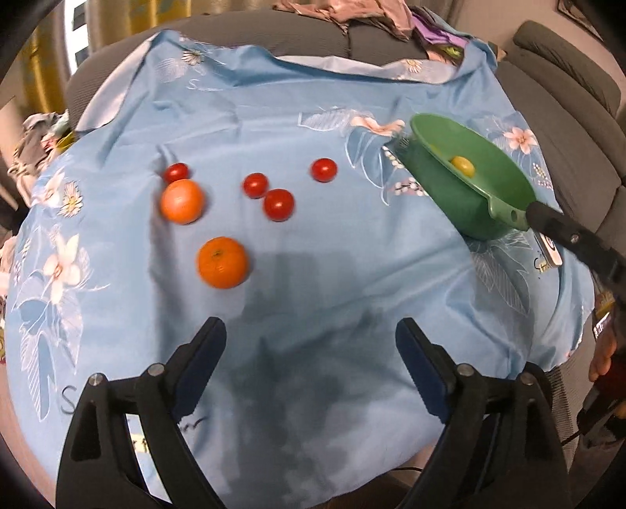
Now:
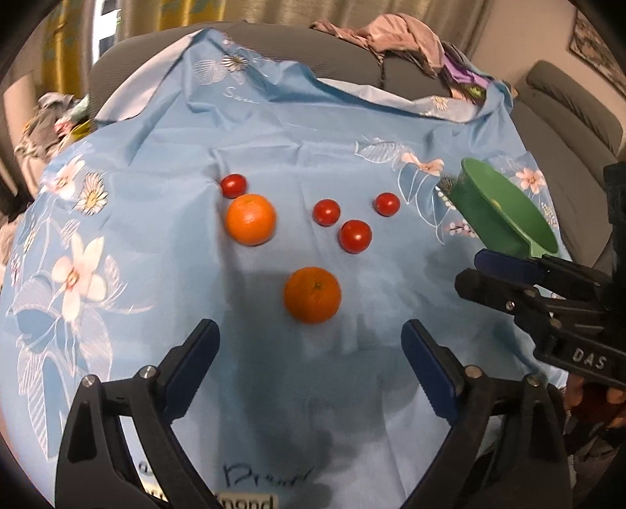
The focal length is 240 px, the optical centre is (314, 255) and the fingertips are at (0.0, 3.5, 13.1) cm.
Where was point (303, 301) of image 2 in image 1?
[207, 268]
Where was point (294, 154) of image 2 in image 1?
[234, 135]
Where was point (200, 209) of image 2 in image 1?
[143, 199]
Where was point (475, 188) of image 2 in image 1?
[421, 143]
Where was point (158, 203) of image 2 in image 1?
[116, 199]
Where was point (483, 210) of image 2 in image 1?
[432, 166]
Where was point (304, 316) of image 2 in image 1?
[211, 282]
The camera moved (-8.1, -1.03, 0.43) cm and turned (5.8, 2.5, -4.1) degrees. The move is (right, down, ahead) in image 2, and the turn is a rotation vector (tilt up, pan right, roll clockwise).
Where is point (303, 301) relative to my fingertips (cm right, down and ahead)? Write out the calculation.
Same point in image 1: (207, 268)
Lens distortion: too large to triangulate
Depth ~ 15.7 cm
Right of the camera = (x - centre x) * depth / focal length = (303 - 314) * 15.7 / 240 = -0.7 cm
Down from the camera = (y - centre y) * depth / focal length = (301 - 255) * 15.7 / 240 = 3.0 cm
Offset = (right, down, depth) - fingertips = (-0.7, 3.0, 15.7) - (0.0, 3.5, 13.1) = (-0.7, -0.5, 2.6) cm
Between the fingers? no
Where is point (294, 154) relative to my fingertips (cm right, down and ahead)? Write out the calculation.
Same point in image 1: (234, 135)
Lens distortion: too large to triangulate
Depth ~ 28.3 cm
Right of the camera ~ -2.5 cm
Down from the camera ~ -12.8 cm
Offset = (right, down, depth) - fingertips = (-2.5, -12.8, 28.3) - (0.0, 3.5, 13.1) = (-2.5, -16.3, 15.2) cm
Between the fingers? no
